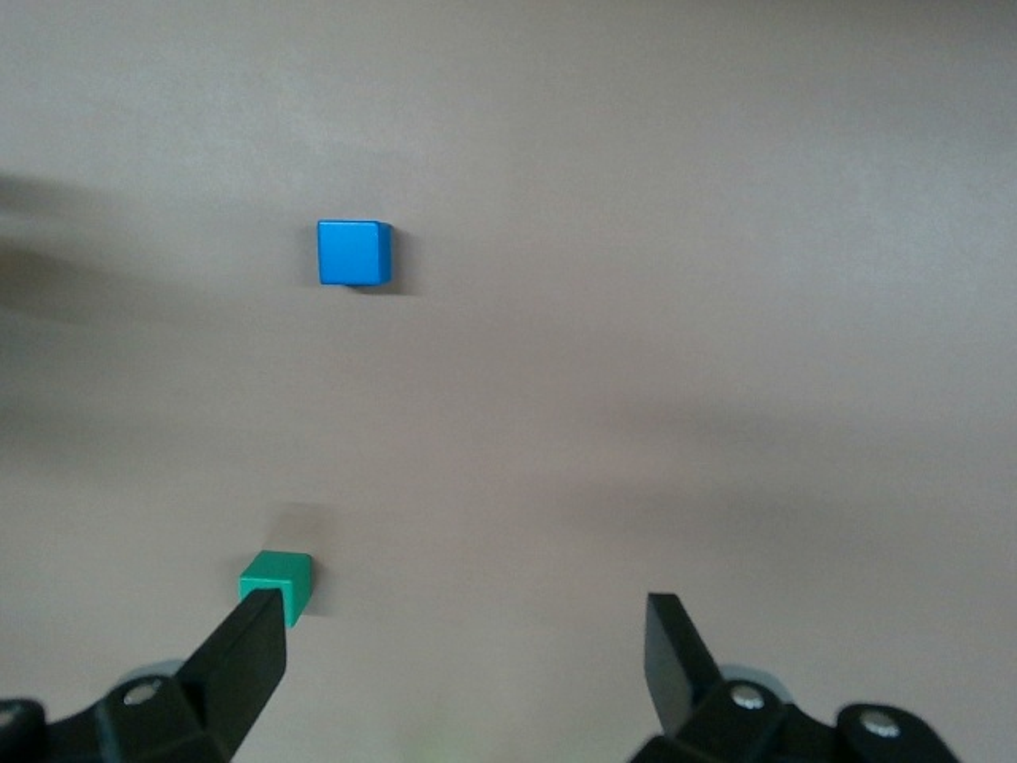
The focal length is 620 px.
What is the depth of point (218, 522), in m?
0.59
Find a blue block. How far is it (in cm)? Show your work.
Pixel: (355, 247)
Edge pixels: (355, 221), (355, 285)
Apparent size = 285 − 221 = 64 px
True size ≈ 4.9 cm
Distance from the camera = focal length × true size ÷ apparent size = 620 × 4.9 ÷ 64 = 47.5 cm
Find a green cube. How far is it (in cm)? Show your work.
Pixel: (283, 571)
Edge pixels: (251, 563), (309, 597)
Apparent size = √((309 − 251)² + (597 − 563)²) = 67 px
True size ≈ 6.2 cm
Distance from the camera = focal length × true size ÷ apparent size = 620 × 6.2 ÷ 67 = 57.4 cm
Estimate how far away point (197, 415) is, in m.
0.56
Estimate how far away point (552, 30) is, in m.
0.49
